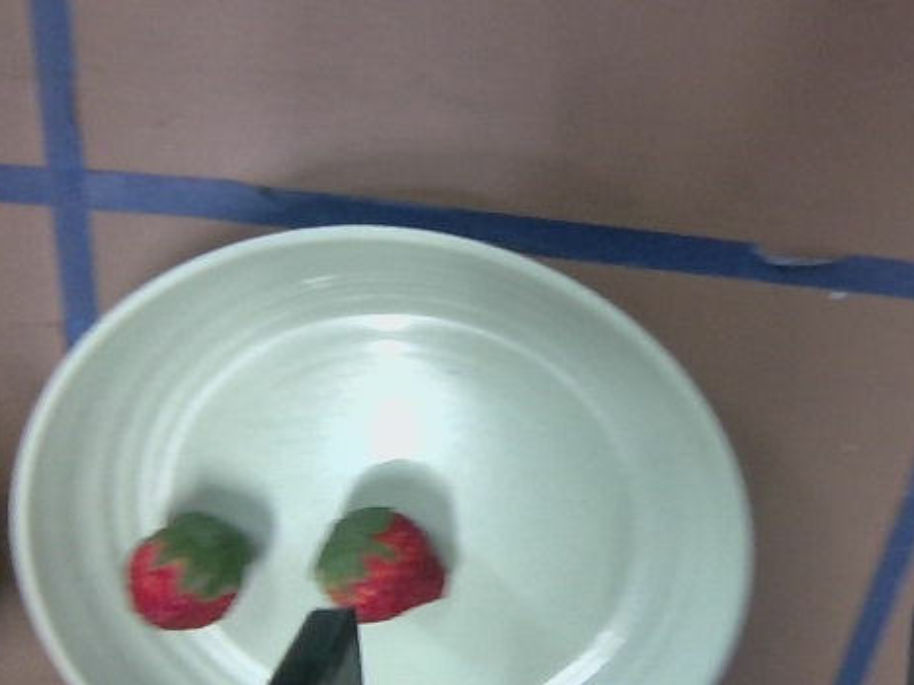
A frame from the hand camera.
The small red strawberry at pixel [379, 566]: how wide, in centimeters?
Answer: 3.0
